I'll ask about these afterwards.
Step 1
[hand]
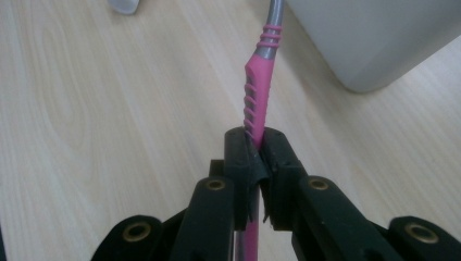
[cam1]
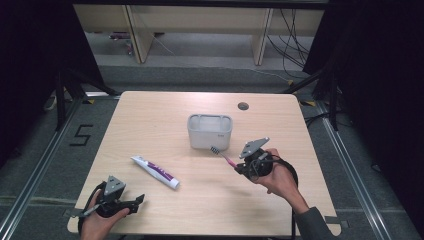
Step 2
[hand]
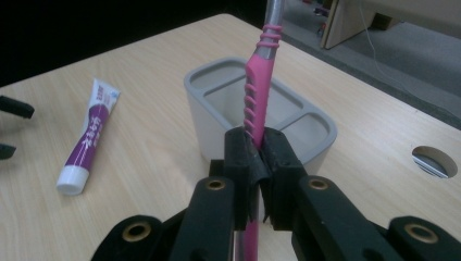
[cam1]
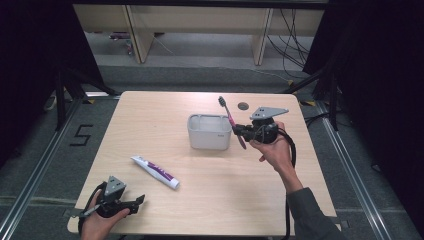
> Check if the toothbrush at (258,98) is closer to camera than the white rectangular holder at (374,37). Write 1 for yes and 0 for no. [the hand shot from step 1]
1
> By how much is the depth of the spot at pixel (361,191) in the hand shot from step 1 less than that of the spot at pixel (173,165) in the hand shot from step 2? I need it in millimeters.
115 mm
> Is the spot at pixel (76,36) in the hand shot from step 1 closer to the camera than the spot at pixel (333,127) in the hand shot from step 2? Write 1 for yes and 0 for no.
0
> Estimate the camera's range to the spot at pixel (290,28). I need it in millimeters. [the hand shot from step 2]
around 1969 mm
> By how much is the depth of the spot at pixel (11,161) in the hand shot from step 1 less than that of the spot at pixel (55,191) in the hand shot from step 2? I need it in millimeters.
102 mm
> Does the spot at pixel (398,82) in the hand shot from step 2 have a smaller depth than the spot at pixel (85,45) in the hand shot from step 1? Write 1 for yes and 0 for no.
0
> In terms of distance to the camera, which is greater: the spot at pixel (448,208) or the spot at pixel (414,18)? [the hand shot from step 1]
the spot at pixel (448,208)
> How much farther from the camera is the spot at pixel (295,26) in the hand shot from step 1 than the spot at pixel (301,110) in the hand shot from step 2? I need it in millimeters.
32 mm
